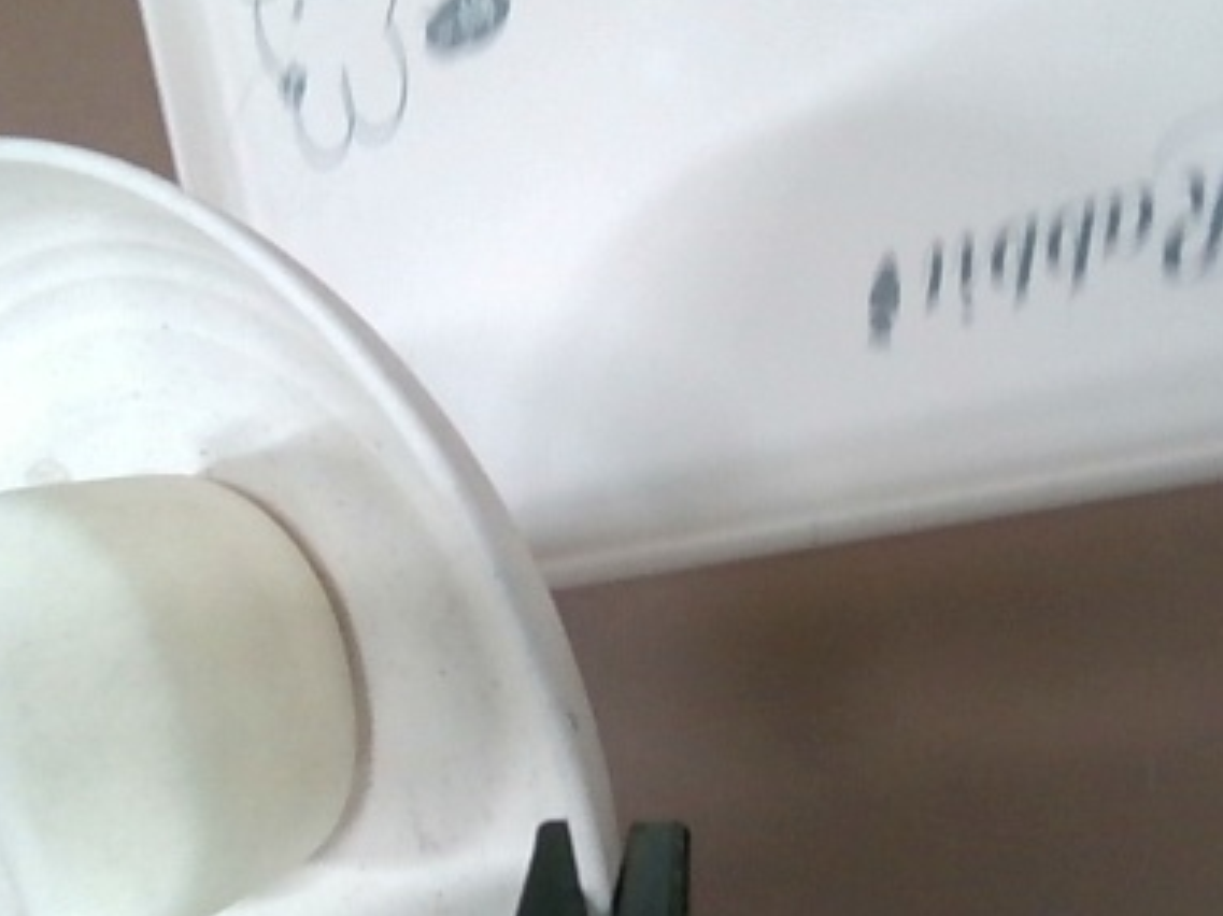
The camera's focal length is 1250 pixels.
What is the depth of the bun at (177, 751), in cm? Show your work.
True size: about 5.8 cm
Opposite edges: (75, 480), (234, 903)
Size in the image = sqrt((234 - 75)^2 + (903 - 480)^2) = 452 px
Depth = focal length * true size / size in the image = 1250 * 5.8 / 452 = 16.0 cm
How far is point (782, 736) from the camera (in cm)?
28.8
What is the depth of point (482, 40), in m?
0.31
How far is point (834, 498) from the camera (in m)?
0.27
